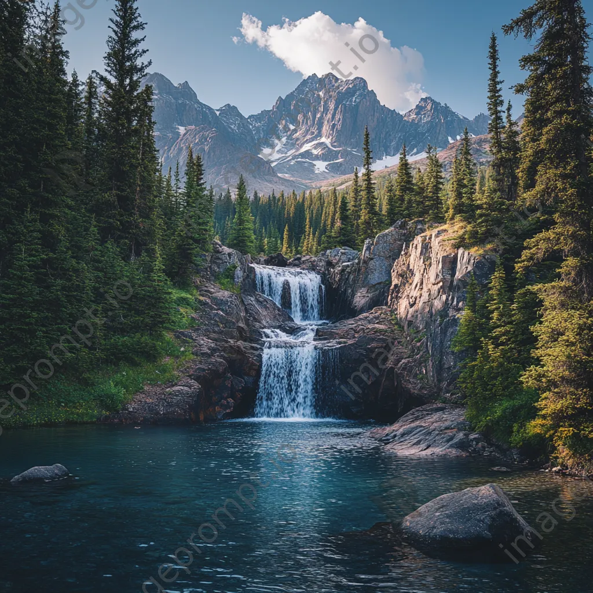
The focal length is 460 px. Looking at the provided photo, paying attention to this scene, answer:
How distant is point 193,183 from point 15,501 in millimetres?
56921

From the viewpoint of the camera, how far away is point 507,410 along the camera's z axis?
83.4 feet

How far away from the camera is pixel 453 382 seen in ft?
124

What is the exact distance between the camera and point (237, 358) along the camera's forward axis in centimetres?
4650

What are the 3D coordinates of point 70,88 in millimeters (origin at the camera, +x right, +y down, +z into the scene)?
(-27109, -24951, 55469)

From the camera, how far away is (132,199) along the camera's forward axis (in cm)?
4912

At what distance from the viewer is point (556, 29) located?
72.0ft

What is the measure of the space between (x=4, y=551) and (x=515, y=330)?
2546 cm

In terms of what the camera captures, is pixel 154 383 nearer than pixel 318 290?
Yes

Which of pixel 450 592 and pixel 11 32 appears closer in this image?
pixel 450 592

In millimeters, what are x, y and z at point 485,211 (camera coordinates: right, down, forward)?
(15772, -7077, 38500)

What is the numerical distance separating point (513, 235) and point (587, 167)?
1593 centimetres

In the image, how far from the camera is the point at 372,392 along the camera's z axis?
1847 inches

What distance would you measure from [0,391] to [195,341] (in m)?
17.0

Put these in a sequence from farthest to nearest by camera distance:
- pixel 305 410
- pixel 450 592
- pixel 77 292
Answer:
pixel 305 410
pixel 77 292
pixel 450 592

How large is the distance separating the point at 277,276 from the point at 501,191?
3203 cm

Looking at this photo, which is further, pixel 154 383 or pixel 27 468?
pixel 154 383

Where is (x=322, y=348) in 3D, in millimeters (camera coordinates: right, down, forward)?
(2783, 5475, 48750)

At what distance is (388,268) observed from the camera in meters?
59.2

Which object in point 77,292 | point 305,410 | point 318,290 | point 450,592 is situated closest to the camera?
point 450,592

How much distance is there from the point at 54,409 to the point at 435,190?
2059 inches

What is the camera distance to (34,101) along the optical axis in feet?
128

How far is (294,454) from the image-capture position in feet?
87.0
